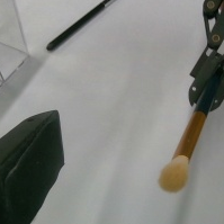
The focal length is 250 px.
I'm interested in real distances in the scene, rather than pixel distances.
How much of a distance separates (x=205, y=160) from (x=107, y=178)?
0.09 meters

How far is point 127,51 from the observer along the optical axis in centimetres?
27.5

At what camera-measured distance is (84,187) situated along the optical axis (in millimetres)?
192

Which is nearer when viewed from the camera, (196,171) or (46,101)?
(196,171)

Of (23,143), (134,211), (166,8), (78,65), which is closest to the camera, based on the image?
(23,143)

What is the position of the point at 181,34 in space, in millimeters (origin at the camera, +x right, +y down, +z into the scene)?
(89, -99, 299)

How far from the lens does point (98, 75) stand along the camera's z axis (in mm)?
253

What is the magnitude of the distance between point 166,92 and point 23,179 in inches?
7.79

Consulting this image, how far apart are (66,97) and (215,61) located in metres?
0.14

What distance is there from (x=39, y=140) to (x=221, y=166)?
179mm

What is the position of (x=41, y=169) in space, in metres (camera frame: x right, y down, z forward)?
(-0.021, 0.018, 0.079)

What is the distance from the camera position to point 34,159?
2.97 inches

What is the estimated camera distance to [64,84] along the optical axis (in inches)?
9.59

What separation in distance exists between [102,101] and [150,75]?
6.1 centimetres

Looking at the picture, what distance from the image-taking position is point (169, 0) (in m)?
0.34

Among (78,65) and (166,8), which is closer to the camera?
(78,65)

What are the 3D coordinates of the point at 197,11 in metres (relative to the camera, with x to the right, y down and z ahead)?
(0.121, -0.142, 0.328)

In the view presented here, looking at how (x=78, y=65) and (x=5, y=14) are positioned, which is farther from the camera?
(x=78, y=65)

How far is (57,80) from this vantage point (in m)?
0.25

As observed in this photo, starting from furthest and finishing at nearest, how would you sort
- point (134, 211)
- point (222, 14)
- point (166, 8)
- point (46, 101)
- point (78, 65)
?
point (166, 8)
point (78, 65)
point (46, 101)
point (134, 211)
point (222, 14)

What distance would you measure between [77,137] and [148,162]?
0.209ft

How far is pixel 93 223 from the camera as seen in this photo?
7.05 inches

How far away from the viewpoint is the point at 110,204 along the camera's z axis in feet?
0.61
